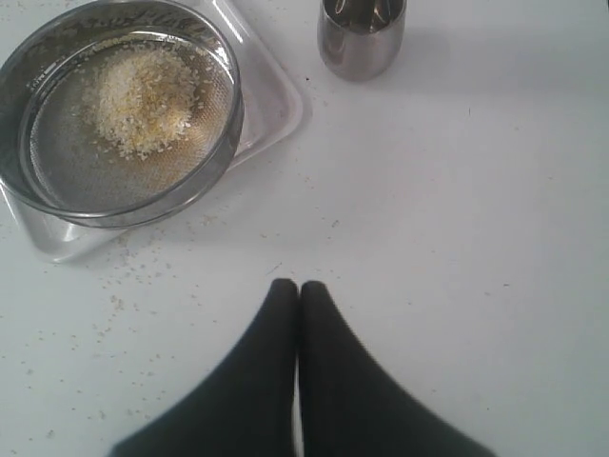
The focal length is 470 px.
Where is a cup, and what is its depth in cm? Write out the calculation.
Location: (361, 37)
Edge pixels: (318, 40), (402, 40)
Span in the image = 402 - 318 = 84 px
True span ≈ 7.5 cm
Distance = focal length * true span / span in the image = 470 * 7.5 / 84 = 42.0 cm
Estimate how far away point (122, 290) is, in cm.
39.9
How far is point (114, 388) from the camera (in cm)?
37.1
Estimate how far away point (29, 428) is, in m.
0.36
